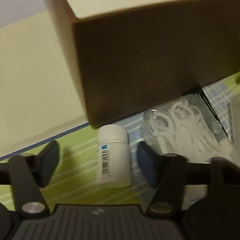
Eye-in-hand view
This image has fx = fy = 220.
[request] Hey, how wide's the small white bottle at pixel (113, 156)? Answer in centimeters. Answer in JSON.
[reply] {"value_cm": 2.5}
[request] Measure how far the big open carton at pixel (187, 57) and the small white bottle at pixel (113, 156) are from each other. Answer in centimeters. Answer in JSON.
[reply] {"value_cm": 8.9}
